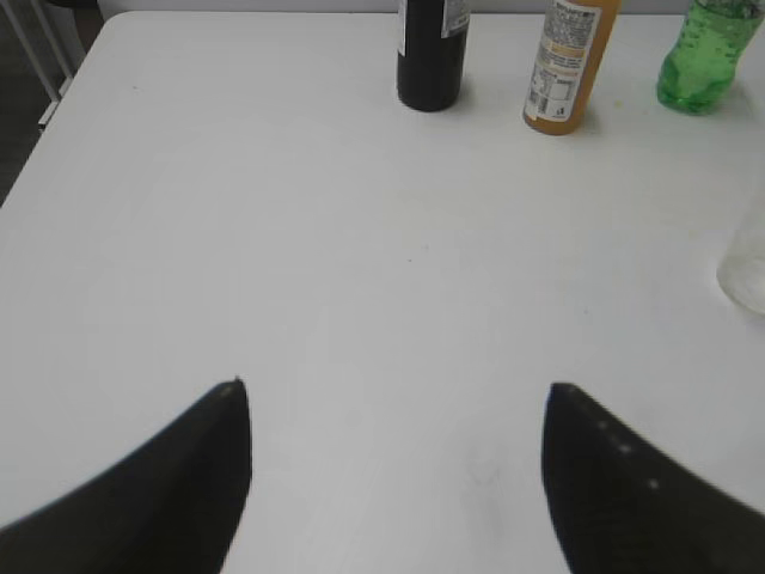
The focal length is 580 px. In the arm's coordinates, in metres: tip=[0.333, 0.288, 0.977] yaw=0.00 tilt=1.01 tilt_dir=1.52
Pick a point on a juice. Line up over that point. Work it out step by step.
Juice: at (569, 60)
Where the gripper would land: below the image
Error right in the image ≈ 0.155 m
Error up in the image ≈ 0.373 m
Image right, in the arm's axes = (cos(yaw), sin(yaw)) = (cos(0.00), sin(0.00)) = (1.000, 0.000)
Image up, in the arm's axes = (-sin(yaw), cos(yaw)) = (0.000, 1.000)
Move = error right · image right + error up · image up = 0.155 · (1.000, 0.000) + 0.373 · (0.000, 1.000) = (0.155, 0.373) m
New position = tip + move = (0.333, 0.288) + (0.155, 0.373) = (0.488, 0.661) m
Length of the move = √(0.155² + 0.373²) = 0.404 m
Already lined up (within 0.02 m)? 0.404 ≥ 0.02, so no
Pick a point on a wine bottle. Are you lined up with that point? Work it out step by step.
Wine bottle: at (432, 50)
Where the gripper would land: below the image
Error right in the image ≈ 0.049 m
Error up in the image ≈ 0.407 m
Image right, in the arm's axes = (cos(yaw), sin(yaw)) = (cos(0.00), sin(0.00)) = (1.000, 0.000)
Image up, in the arm's axes = (-sin(yaw), cos(yaw)) = (0.000, 1.000)
Move = error right · image right + error up · image up = 0.049 · (1.000, 0.000) + 0.407 · (0.000, 1.000) = (0.049, 0.407) m
New position = tip + move = (0.333, 0.288) + (0.049, 0.407) = (0.382, 0.695) m
Length of the move = √(0.049² + 0.407²) = 0.410 m
Lined up (within 0.02 m)? 0.410 ≥ 0.02, so no
